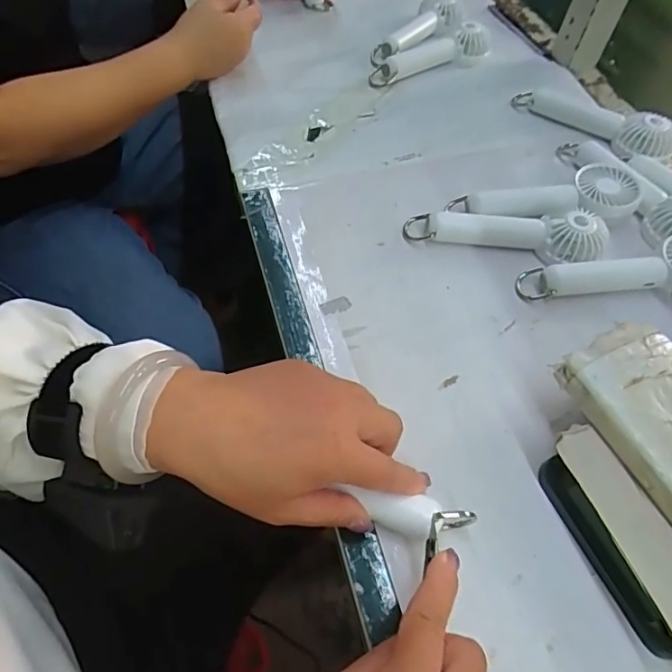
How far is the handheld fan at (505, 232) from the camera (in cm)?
42.5
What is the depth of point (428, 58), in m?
0.569
